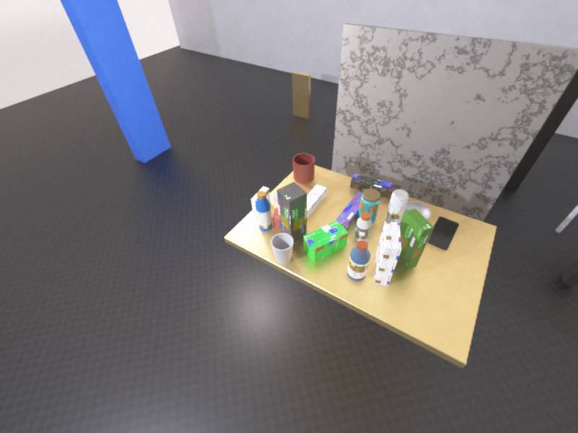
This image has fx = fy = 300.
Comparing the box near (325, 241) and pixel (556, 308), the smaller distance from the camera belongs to the box near (325, 241).
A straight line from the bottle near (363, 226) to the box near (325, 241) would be 13.6 cm long.
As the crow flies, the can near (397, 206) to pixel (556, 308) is 127.7 cm.
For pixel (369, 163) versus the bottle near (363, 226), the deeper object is pixel (369, 163).
